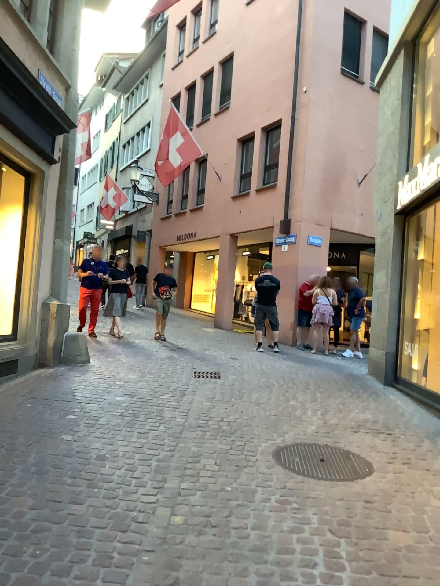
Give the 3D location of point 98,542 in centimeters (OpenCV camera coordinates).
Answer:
(-57, 121, 230)

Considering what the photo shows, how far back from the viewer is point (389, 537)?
8.15 ft

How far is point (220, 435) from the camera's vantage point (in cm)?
400

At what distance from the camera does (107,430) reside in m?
3.88

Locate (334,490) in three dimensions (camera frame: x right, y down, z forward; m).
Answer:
(0.73, 1.28, 3.06)

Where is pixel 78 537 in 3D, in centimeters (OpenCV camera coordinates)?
(-67, 120, 231)

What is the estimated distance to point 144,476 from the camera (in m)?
3.08

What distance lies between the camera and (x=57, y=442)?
3.51 m

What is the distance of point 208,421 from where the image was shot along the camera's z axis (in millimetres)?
4363

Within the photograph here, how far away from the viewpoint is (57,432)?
3693mm

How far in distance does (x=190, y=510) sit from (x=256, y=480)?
0.61m

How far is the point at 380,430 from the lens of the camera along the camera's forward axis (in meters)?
4.38

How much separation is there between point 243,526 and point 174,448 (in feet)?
3.86

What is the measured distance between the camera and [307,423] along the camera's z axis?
4.47m

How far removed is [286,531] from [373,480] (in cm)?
101
